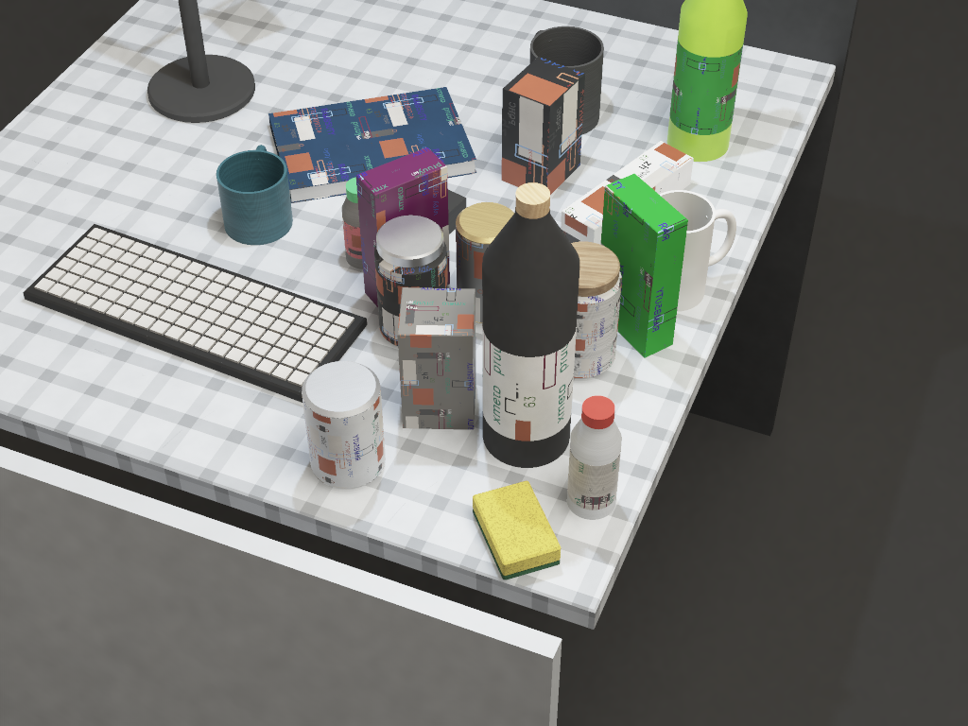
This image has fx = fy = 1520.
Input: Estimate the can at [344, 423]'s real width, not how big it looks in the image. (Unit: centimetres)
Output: About 7 cm across.
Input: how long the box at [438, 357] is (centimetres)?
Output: 15 cm.
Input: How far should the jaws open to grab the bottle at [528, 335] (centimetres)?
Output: Approximately 9 cm.
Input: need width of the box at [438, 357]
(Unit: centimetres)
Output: Just about 7 cm.
